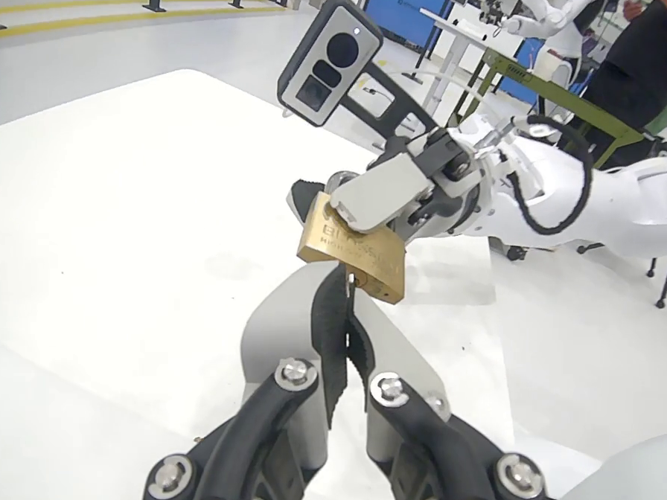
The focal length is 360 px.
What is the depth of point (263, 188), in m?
0.439
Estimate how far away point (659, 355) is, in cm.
199.2
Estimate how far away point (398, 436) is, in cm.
8.2
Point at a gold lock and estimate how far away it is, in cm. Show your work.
Position in the image: (374, 258)
Edge pixels: (305, 222), (404, 274)
Size in the image = √((404 - 305)² + (274 - 222)²) = 112 px
True size ≈ 4.5 cm
Depth = focal length · true size / size in the image = 360 · 4.5 / 112 = 14.5 cm
